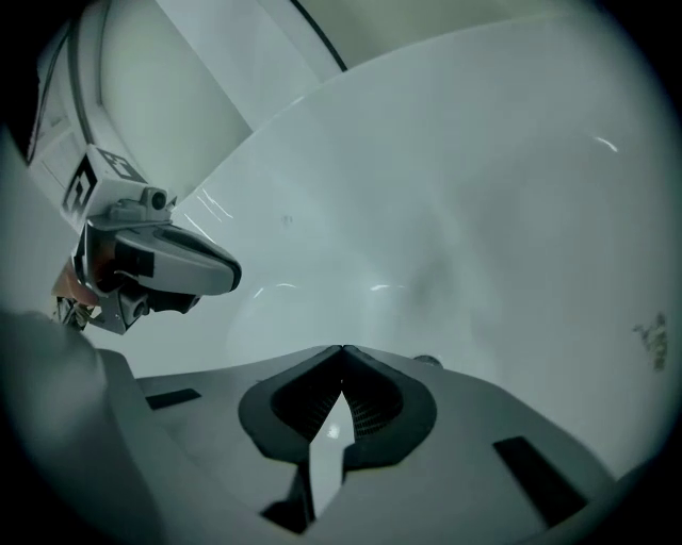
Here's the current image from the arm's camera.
Does point (290, 165) sit beyond the 13 centimeters mark from the camera?
Answer: Yes.
Does point (335, 209) sit beyond the 50 centimeters mark from the camera?
Answer: No.
Does point (329, 184) sit beyond the 50 centimeters mark from the camera?
Answer: No.
